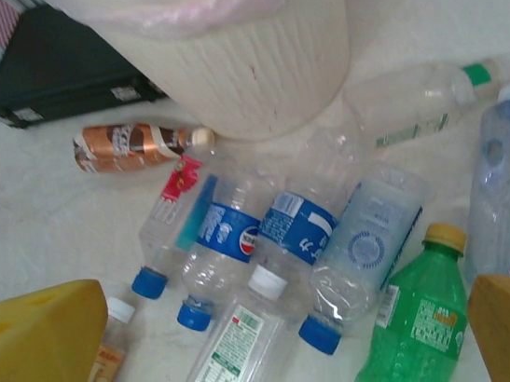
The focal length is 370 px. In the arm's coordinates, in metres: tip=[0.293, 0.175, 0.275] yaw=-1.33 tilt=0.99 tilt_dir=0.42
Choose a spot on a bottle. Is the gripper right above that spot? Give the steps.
Bottle: at (509, 213)
Spot straight below the gripper: (368, 342)
Gap right in the picture ≈ 0.119 m
Gap up in the picture ≈ 0.083 m
Picture right, in the arm's axes = (cos(yaw), sin(yaw)) = (cos(-1.33), sin(-1.33)) = (0.238, -0.971)
Picture up, in the arm's axes = (-sin(yaw), cos(yaw)) = (0.971, 0.238)
Move = gap right × picture right + gap up × picture up = 0.119 × (0.238, -0.971) + 0.083 × (0.971, 0.238) = (0.109, -0.096) m
Goal = tip + move = (0.293, 0.175) + (0.109, -0.096) = (0.402, 0.079) m
Distance to move = √(0.109² + (-0.096)²) = 0.145 m
Lined up (within 0.02 m)? 0.145 ≥ 0.02, so no
